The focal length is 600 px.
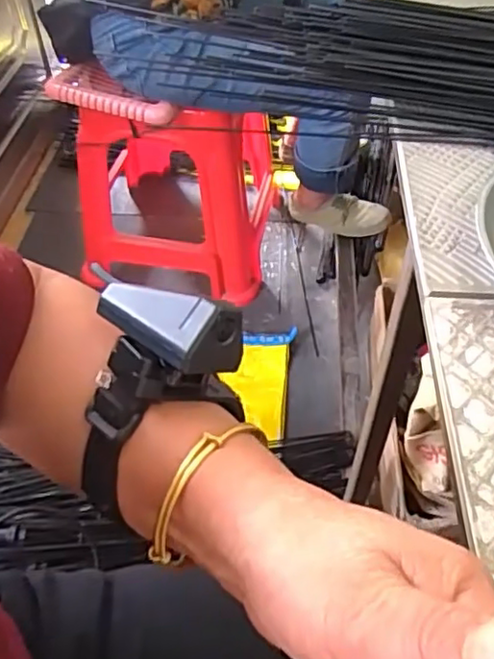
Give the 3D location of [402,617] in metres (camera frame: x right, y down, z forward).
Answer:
(0.043, 0.075, 0.179)

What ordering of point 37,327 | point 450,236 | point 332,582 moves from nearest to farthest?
point 332,582, point 37,327, point 450,236

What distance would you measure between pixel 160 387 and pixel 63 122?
186.5 centimetres

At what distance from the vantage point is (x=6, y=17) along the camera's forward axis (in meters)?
1.643

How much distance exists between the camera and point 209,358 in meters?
0.265

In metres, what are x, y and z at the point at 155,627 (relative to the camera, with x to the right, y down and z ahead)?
(-0.052, 0.176, 0.430)

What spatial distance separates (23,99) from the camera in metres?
1.895

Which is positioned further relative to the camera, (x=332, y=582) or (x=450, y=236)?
(x=450, y=236)

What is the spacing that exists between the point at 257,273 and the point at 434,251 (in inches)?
38.91

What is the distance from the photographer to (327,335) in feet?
4.347

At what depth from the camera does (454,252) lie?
1.352 feet

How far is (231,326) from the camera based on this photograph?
0.870 ft

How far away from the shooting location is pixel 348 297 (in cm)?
122.9

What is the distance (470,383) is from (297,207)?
105.3 centimetres

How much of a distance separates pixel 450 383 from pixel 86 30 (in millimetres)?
960

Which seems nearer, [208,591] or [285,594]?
[285,594]

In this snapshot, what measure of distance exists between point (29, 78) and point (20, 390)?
73.53 inches

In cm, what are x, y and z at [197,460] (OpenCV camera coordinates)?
(-1.8, 4.9, 25.9)

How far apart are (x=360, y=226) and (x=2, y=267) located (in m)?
1.073

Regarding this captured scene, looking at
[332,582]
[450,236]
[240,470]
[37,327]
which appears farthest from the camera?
[450,236]

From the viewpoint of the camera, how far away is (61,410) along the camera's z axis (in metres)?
0.298

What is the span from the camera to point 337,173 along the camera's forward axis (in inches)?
44.71

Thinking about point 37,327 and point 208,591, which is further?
point 208,591
